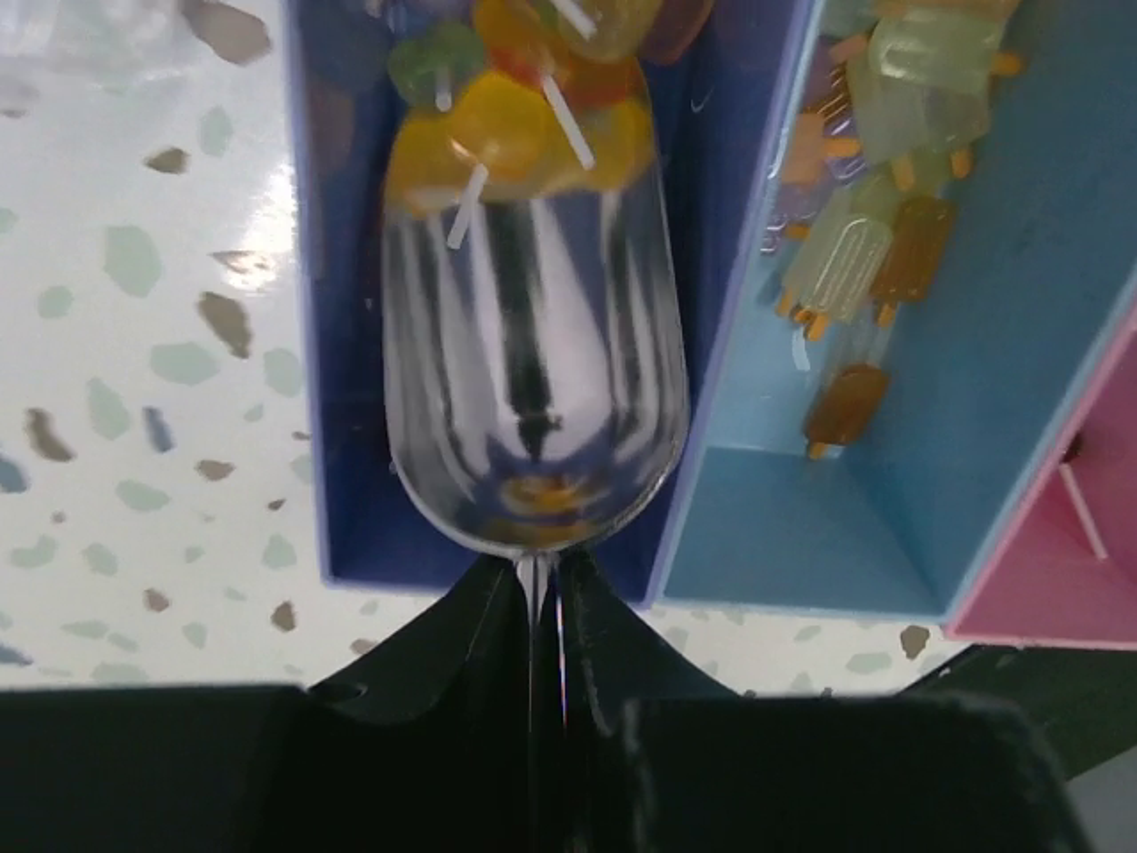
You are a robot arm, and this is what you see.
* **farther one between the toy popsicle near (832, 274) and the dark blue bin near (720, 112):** the toy popsicle
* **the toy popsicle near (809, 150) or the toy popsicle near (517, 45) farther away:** the toy popsicle near (809, 150)
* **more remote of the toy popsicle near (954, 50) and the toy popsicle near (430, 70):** the toy popsicle near (954, 50)
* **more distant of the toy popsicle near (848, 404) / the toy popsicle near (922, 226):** the toy popsicle near (848, 404)
